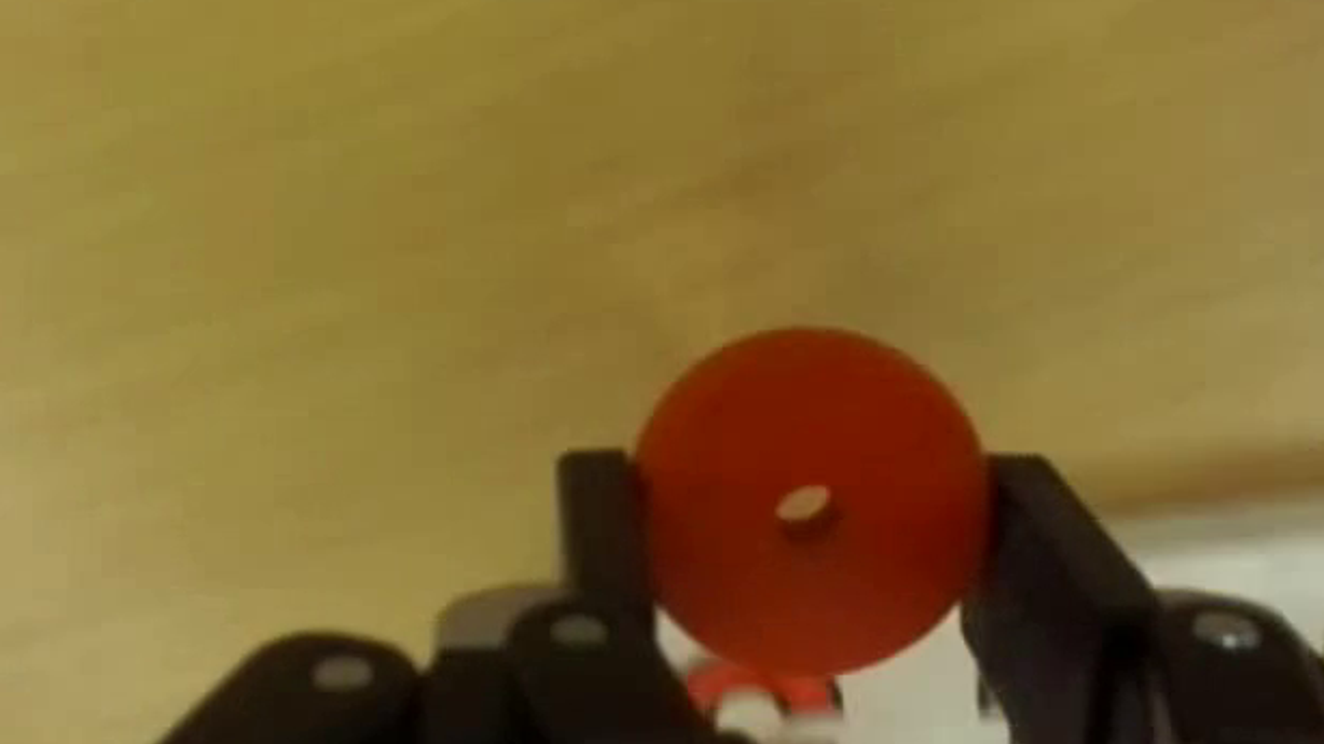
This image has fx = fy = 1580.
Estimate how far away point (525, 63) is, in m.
0.188
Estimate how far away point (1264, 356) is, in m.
0.205
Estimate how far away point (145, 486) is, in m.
0.211
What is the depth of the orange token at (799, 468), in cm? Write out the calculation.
True size: about 3.7 cm
Endpoints: (749, 337), (875, 665)
Size in pixels = sqrt((875 - 749)^2 + (665 - 337)^2) = 351 px
Distance = focal length * true size / size in pixels = 1580 * 3.7 / 351 = 16.7 cm
